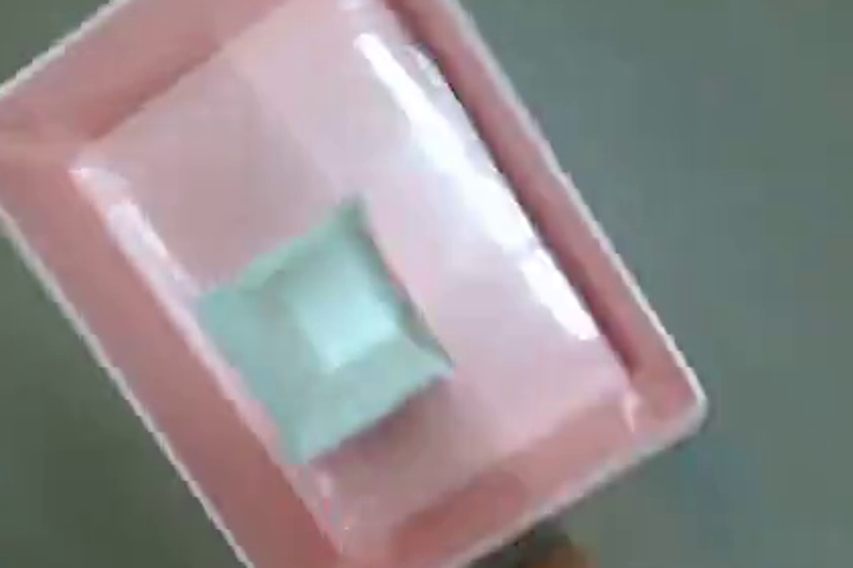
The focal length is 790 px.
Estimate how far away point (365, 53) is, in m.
0.456
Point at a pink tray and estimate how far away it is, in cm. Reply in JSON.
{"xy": [446, 534], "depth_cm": 43.4}
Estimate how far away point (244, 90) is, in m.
0.463
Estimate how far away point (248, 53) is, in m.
0.459
